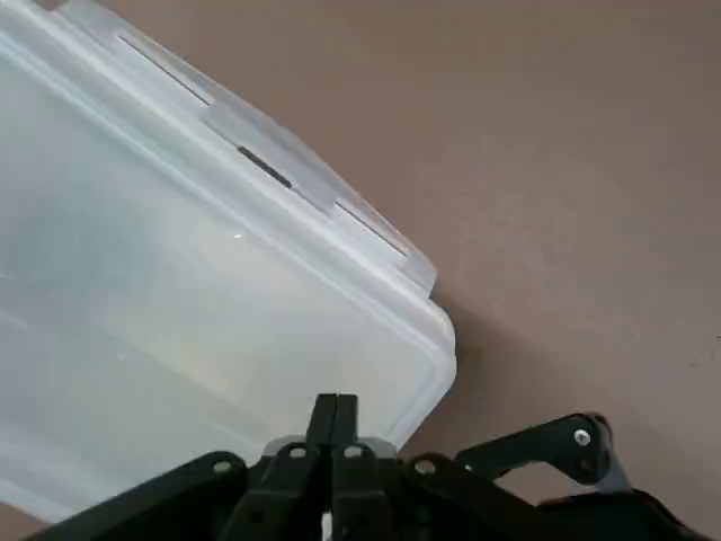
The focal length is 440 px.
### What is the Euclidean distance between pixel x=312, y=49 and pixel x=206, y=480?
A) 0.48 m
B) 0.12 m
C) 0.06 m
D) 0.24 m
D)

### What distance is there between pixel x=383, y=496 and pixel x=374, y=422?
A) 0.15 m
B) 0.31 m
A)

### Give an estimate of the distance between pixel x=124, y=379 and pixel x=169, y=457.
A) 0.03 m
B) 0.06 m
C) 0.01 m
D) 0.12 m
B)

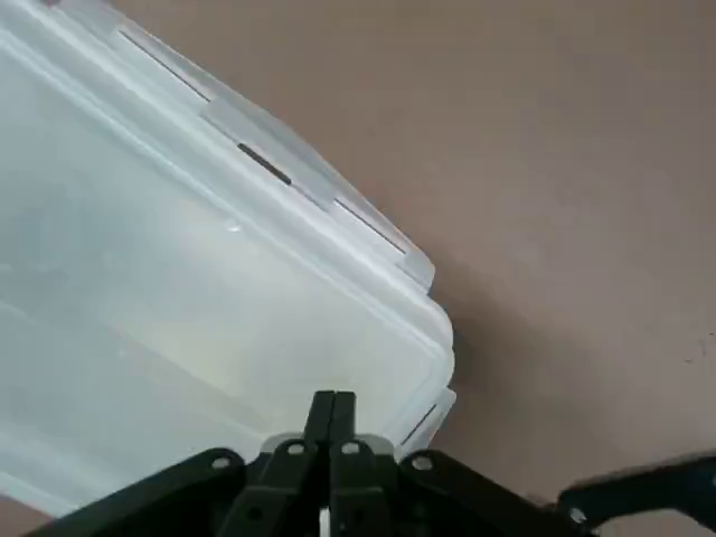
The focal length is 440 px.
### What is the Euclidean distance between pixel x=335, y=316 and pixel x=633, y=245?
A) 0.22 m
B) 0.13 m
A)

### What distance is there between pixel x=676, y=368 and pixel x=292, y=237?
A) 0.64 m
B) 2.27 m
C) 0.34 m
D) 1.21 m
C)

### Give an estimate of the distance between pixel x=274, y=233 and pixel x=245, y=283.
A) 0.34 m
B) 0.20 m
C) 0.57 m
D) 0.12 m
D)

